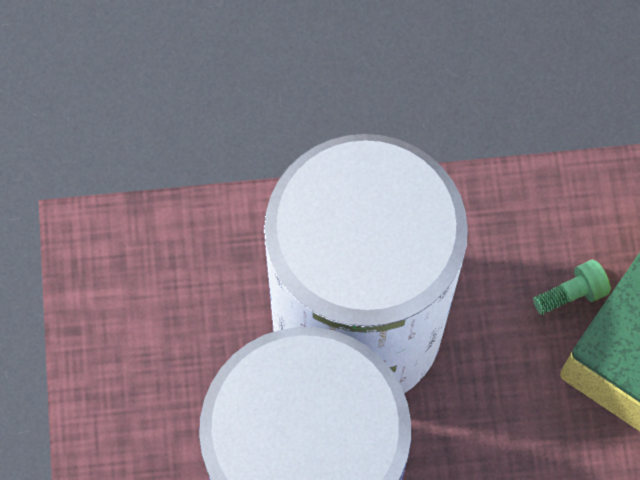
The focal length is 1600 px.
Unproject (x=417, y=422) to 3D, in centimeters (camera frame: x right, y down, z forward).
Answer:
(3.8, 7.1, 62.0)

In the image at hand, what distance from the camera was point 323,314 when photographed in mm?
511

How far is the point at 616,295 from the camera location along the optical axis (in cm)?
59.8

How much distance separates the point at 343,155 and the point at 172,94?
991 mm

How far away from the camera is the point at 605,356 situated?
590 mm

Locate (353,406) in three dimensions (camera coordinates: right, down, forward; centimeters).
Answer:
(1.0, 5.2, 49.8)

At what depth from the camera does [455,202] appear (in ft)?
1.709

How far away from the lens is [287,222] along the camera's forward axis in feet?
1.698

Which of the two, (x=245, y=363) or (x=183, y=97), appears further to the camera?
(x=183, y=97)

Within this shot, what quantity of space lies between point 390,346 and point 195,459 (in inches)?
4.54

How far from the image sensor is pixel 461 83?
1.504 meters

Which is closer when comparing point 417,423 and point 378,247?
point 378,247

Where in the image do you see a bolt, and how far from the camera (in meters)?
(575,288), 0.626 meters

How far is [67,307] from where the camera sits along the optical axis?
635mm

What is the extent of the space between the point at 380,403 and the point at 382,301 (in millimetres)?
33

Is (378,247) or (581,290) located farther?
(581,290)

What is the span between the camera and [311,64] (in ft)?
4.954

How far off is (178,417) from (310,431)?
0.136 meters
